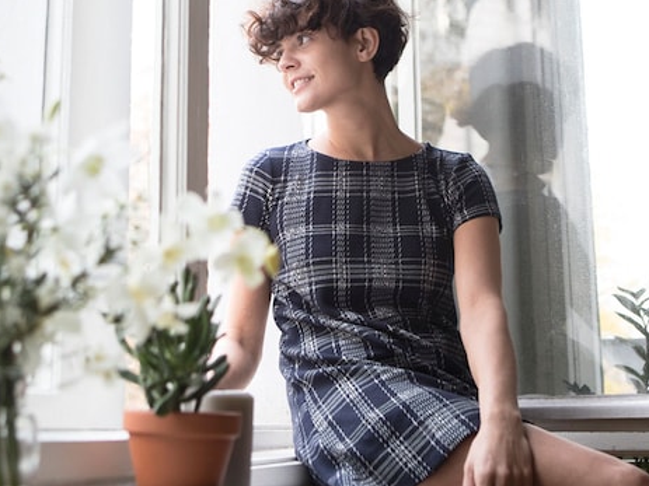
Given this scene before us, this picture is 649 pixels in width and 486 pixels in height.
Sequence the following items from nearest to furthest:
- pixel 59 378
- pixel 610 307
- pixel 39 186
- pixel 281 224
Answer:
pixel 39 186
pixel 59 378
pixel 281 224
pixel 610 307

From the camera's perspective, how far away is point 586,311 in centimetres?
217

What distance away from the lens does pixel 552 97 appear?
2233 millimetres

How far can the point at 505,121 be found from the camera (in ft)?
7.43

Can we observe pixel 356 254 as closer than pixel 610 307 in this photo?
Yes

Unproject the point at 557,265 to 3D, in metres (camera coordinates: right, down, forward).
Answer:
(0.48, 0.05, 2.20)

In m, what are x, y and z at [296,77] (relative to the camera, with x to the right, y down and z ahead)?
(-0.05, -0.29, 1.83)

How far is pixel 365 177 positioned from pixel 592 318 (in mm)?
651

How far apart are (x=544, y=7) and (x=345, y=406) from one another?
1.06m

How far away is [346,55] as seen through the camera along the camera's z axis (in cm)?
184

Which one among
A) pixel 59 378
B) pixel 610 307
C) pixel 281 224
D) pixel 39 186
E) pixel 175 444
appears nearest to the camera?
pixel 39 186

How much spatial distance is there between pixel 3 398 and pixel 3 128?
223 millimetres

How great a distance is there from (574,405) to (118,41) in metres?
1.10

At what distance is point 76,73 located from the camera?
1.59m

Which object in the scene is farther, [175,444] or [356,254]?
[356,254]

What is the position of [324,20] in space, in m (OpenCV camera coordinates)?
(0.00, -0.38, 1.83)

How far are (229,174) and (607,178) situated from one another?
80cm

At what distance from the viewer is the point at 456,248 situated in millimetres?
1798

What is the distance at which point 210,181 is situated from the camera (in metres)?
2.31

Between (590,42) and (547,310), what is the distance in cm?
56

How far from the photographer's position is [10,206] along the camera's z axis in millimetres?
889

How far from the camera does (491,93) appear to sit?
228 centimetres

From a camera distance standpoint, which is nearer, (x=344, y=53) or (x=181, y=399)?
(x=181, y=399)
